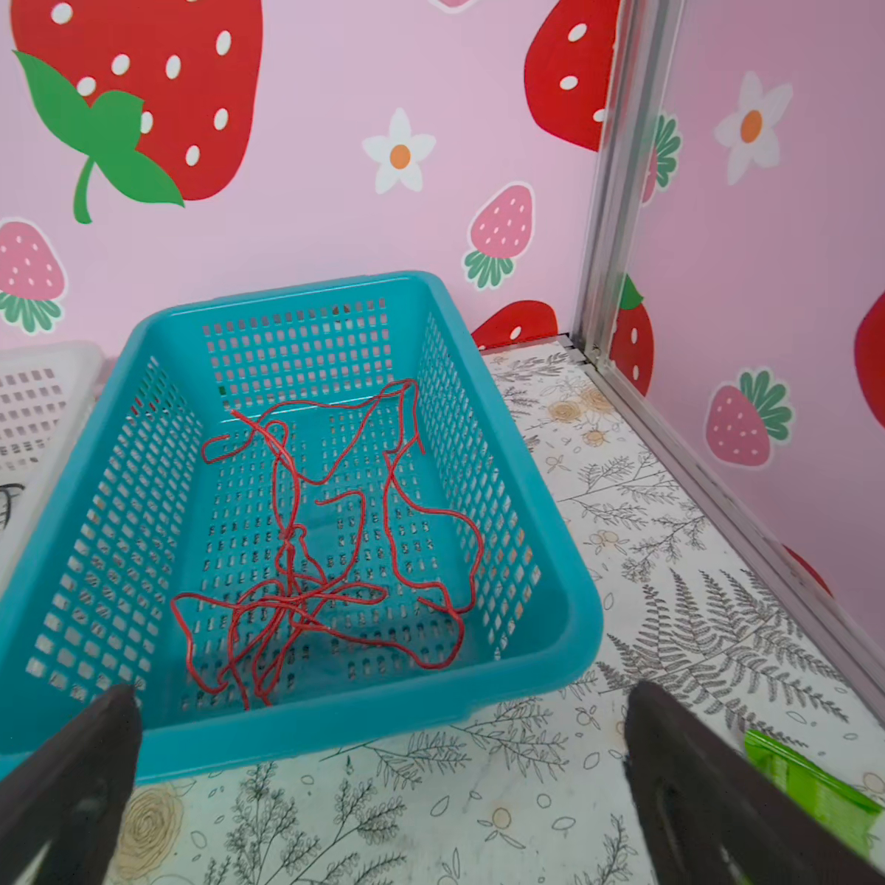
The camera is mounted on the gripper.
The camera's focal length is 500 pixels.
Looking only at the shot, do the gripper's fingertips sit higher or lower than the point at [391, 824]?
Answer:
In the shot, the gripper's fingertips appear higher than the point at [391, 824].
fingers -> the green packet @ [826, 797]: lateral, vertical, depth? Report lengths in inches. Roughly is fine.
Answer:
The TCP reaches the green packet @ [826, 797] after a tool-frame translation of 8 inches to the right, 6 inches down and 3 inches forward.
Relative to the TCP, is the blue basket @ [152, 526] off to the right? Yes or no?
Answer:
No.
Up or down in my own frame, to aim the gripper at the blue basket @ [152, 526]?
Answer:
To aim directly at the blue basket @ [152, 526], the end effector must shift, in its own frame, down.
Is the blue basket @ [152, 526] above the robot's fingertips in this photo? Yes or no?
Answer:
Yes.
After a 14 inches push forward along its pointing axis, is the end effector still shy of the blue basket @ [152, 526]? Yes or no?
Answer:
No.
